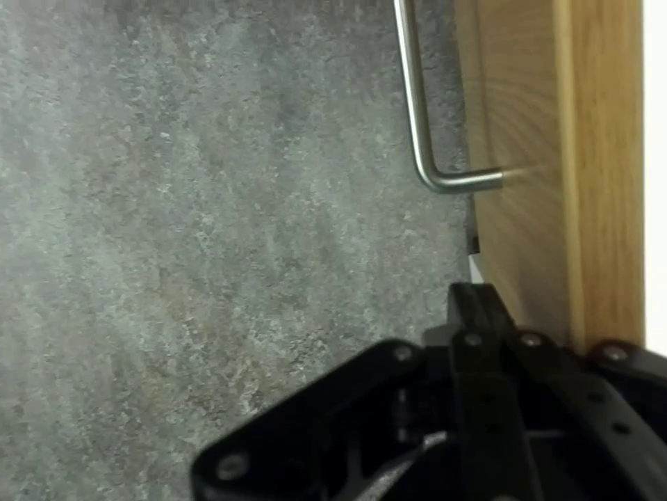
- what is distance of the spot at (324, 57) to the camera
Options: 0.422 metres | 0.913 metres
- 0.913 metres
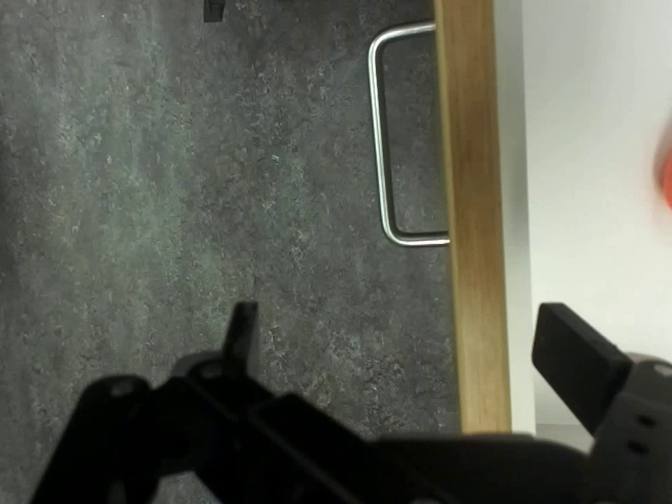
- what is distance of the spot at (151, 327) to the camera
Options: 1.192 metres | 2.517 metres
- 1.192 metres
